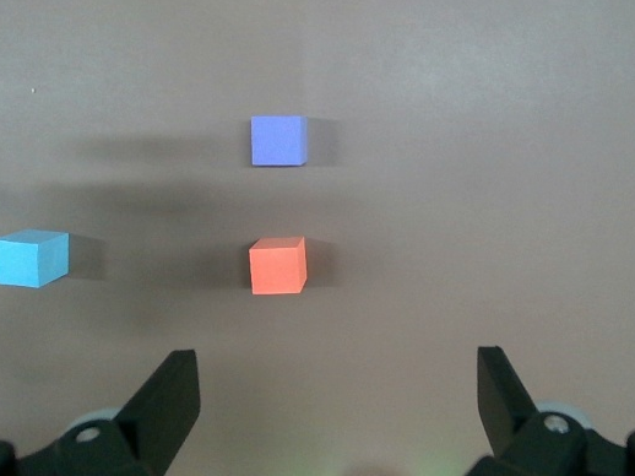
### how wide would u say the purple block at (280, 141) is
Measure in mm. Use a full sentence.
Side to side, the width of the purple block at (280, 141) is about 69 mm.

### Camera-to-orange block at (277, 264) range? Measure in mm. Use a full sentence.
Along the camera's viewing axis, the orange block at (277, 264) is 605 mm out.

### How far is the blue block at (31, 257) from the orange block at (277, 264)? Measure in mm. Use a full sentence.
The Euclidean distance from the blue block at (31, 257) to the orange block at (277, 264) measures 323 mm.

